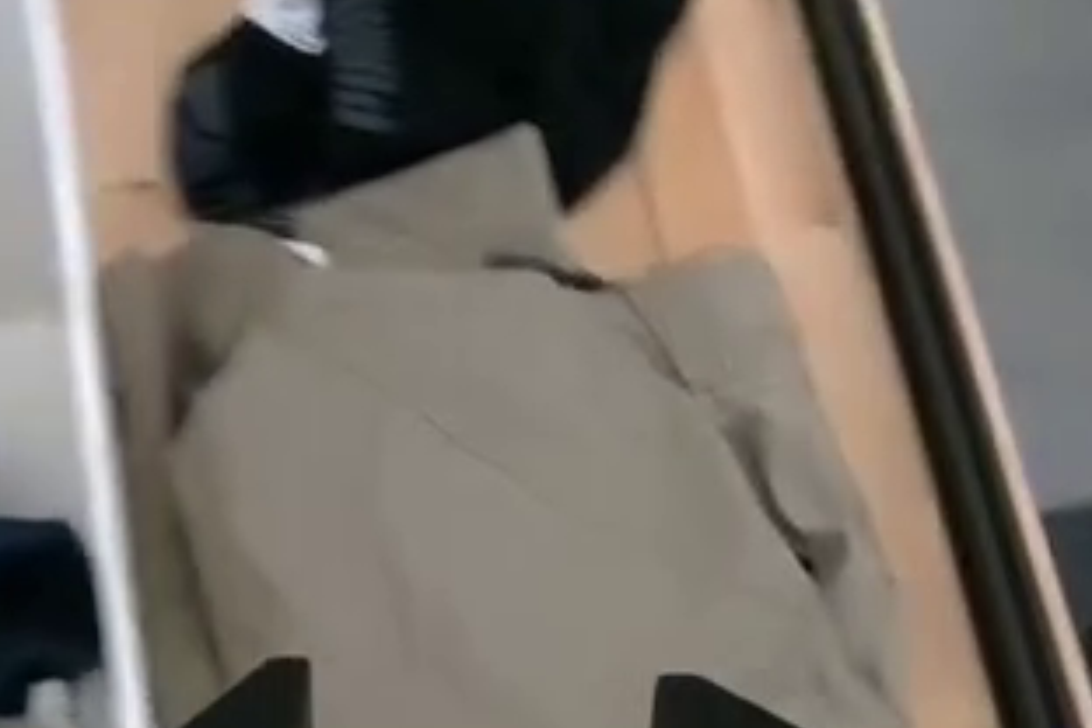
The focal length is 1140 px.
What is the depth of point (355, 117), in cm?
47.6
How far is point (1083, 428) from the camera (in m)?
1.361
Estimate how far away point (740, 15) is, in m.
0.560
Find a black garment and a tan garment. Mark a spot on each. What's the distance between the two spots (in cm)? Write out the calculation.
Black garment: at (498, 12), depth ≈ 50.1 cm
Tan garment: at (491, 491), depth ≈ 38.4 cm
Offset across the image ≈ 21.6 cm
Depth offset = 50.1 - 38.4 = 11.7 cm
Straight-line distance = sqrt(offset across the image^2 + depth offset^2) = sqrt(21.6^2 + 11.7^2) = 24.6 cm
